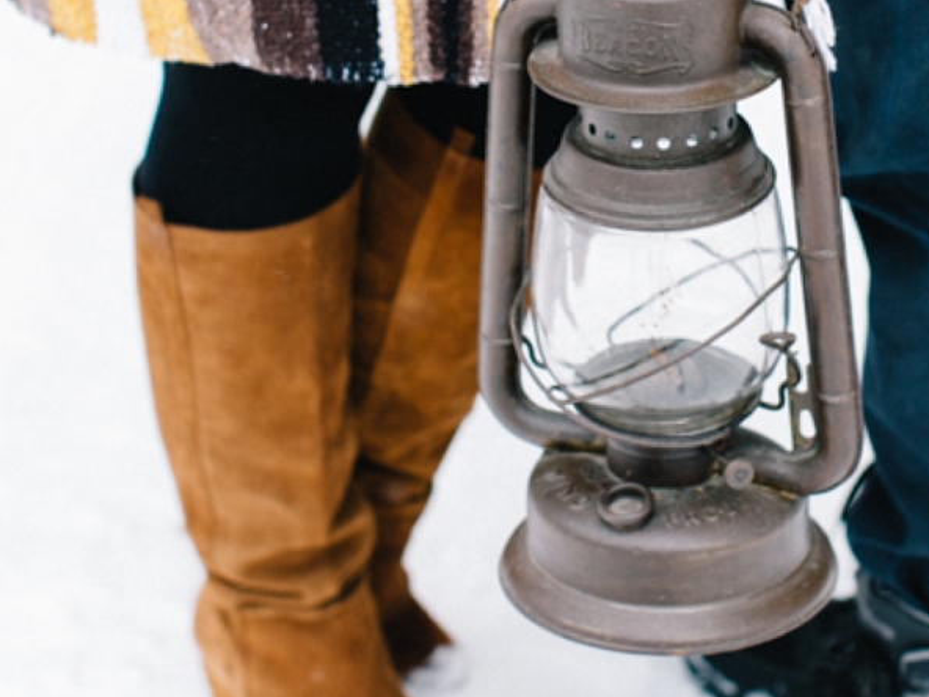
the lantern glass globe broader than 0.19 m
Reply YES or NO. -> NO
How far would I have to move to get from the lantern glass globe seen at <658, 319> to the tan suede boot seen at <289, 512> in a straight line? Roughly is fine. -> Best guess: 0.3 m.
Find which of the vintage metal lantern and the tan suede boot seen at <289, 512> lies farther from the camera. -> My answer is the tan suede boot.
